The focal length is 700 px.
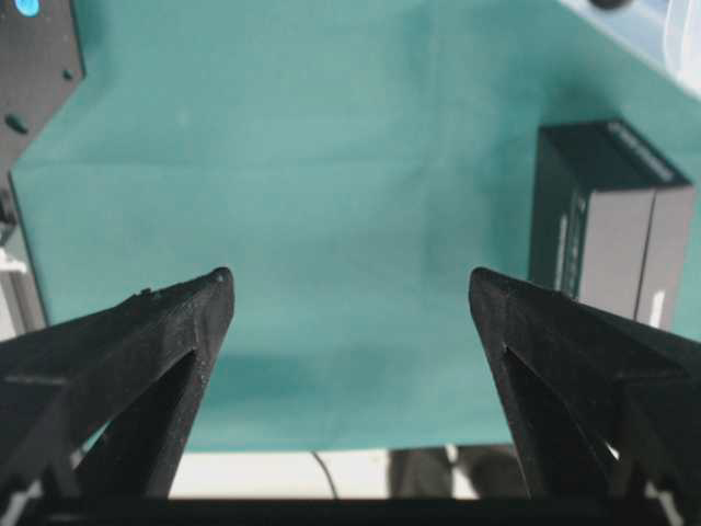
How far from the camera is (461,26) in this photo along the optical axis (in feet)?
1.186

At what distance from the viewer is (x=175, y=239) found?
0.421m

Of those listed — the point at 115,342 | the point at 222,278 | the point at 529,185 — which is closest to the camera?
the point at 115,342

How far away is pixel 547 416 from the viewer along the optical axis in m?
0.130

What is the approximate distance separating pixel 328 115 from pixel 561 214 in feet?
0.448

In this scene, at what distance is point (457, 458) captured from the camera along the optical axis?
52.3cm

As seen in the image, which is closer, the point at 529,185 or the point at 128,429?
the point at 128,429

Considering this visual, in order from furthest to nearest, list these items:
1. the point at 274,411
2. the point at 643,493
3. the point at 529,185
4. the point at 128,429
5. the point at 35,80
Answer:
the point at 274,411 > the point at 529,185 > the point at 35,80 > the point at 128,429 > the point at 643,493

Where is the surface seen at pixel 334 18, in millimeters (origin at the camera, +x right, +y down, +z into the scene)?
(-2, -123, 356)

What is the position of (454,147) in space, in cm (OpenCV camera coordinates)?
(6.5, -6.3, 39.7)

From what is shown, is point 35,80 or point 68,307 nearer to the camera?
point 35,80

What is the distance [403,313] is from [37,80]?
25.6 cm

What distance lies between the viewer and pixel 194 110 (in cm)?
37.9

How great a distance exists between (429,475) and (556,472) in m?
0.428

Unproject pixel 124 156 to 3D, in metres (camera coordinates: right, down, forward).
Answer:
(-0.121, -0.057, 0.391)

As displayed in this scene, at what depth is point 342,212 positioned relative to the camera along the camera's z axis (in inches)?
16.41

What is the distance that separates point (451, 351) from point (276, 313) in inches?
4.82

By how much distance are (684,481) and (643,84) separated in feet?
1.138

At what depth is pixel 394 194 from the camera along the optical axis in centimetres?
41.2

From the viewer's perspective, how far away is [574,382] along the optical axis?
10.1 cm

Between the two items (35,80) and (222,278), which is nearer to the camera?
(222,278)

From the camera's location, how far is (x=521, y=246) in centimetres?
43.6

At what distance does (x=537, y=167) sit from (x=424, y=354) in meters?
0.150
